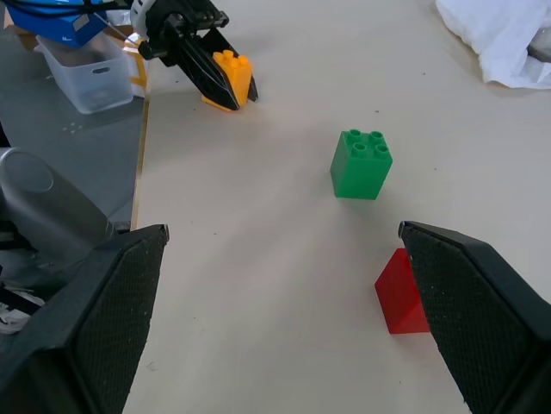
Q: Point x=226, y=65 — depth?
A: 283mm or so.
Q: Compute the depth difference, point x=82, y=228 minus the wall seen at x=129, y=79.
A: I don't see any wall in this image.
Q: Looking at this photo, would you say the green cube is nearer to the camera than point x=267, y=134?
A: yes
